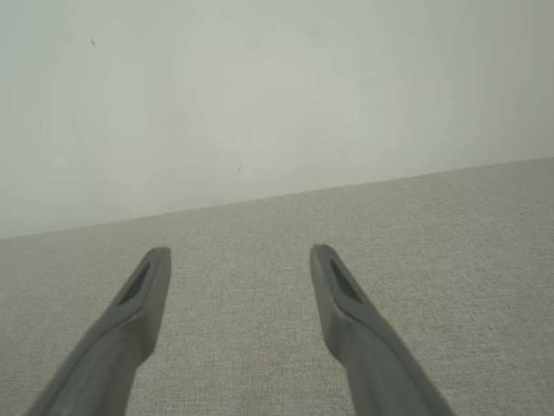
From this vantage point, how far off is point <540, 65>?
approx. 55.1 cm
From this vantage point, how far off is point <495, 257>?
approx. 27.6 cm
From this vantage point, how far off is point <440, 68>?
approx. 56.3 cm
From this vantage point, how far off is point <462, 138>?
approx. 59.6 cm
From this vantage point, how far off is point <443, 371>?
approx. 19.6 cm
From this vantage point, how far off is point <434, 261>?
approx. 28.3 cm
